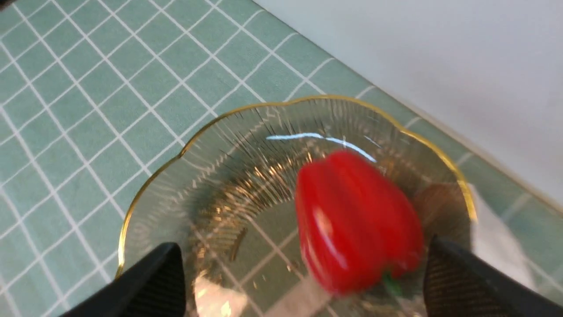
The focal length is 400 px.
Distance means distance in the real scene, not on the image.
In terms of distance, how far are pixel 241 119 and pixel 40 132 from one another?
8.09 inches

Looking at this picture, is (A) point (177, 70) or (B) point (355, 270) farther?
(A) point (177, 70)

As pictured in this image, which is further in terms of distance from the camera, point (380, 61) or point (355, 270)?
point (380, 61)

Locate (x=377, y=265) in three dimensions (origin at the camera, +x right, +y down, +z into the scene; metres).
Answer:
(0.057, 0.061, 0.237)

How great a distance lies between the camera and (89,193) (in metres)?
0.356

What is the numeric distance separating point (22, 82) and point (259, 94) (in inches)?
10.55

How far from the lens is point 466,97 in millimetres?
271

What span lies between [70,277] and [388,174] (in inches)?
10.57

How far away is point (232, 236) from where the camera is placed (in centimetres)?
32.3

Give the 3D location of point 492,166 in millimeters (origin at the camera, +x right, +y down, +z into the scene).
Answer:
(160, 3, 303)

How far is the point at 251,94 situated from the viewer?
0.374 meters

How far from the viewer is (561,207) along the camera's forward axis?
276 mm

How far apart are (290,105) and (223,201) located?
0.342ft

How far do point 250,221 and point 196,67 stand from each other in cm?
17.3

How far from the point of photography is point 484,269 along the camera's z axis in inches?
3.88

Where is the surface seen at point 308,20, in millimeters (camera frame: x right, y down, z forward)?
(25, -130, 367)

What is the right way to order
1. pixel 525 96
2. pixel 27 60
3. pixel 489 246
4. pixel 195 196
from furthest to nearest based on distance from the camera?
1. pixel 27 60
2. pixel 195 196
3. pixel 489 246
4. pixel 525 96

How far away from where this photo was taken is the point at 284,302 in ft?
0.972

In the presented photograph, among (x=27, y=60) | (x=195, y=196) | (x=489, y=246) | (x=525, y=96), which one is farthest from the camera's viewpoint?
(x=27, y=60)

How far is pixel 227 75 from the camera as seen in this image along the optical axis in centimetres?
39.0

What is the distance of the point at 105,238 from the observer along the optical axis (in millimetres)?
334

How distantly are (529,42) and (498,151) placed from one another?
4.44 inches
